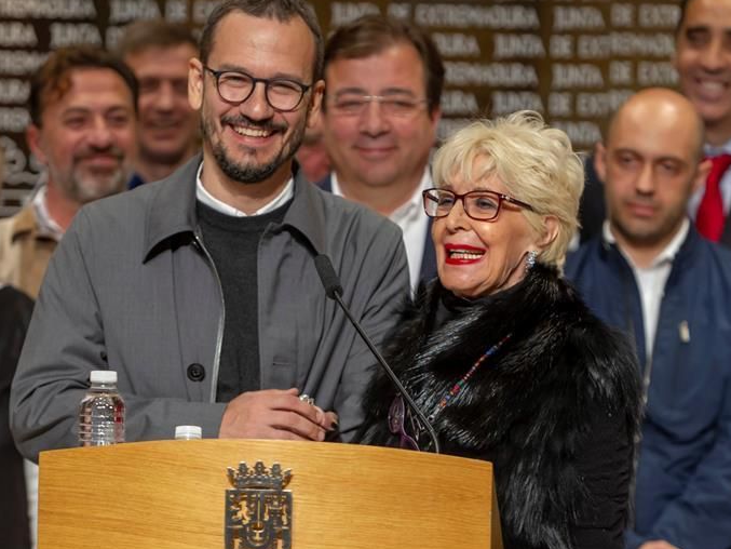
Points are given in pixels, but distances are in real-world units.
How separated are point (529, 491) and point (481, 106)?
4.40 m

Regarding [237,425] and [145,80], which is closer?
[237,425]

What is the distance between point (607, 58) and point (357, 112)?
182 centimetres

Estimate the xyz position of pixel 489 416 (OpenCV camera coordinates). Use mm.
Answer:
(232, 265, 4583)

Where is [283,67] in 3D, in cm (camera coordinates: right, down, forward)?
(-17, -42, 500)

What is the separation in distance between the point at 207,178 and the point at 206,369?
0.47 metres

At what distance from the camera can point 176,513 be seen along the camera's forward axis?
12.6ft

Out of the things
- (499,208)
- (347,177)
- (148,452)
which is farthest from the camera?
(347,177)

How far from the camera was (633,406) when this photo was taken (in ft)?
15.1

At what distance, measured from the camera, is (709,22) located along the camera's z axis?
8185 mm

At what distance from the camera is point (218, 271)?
5074 millimetres

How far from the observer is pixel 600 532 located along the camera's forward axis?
4.49m

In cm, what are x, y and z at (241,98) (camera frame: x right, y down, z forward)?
(-25, -36, 500)

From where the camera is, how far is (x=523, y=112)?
515 cm

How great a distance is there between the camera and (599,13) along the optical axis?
8698 mm

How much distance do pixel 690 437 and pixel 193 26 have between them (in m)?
2.81

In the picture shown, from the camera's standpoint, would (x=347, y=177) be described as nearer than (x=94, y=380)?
No

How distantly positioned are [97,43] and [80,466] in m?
4.99

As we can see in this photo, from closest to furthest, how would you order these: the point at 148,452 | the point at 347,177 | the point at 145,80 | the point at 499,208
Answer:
the point at 148,452, the point at 499,208, the point at 347,177, the point at 145,80

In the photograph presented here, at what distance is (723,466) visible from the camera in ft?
22.2

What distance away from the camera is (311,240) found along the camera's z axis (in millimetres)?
5088

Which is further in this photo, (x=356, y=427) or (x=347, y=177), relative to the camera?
(x=347, y=177)

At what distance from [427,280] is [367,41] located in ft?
6.93
